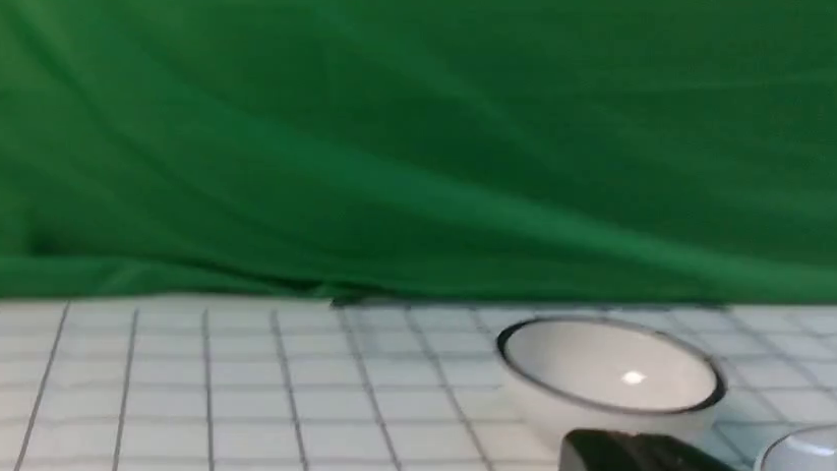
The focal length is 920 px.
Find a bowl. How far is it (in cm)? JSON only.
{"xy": [603, 373], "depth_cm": 51.8}
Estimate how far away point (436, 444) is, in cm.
50.3
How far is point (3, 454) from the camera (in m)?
0.48
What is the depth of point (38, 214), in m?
0.66
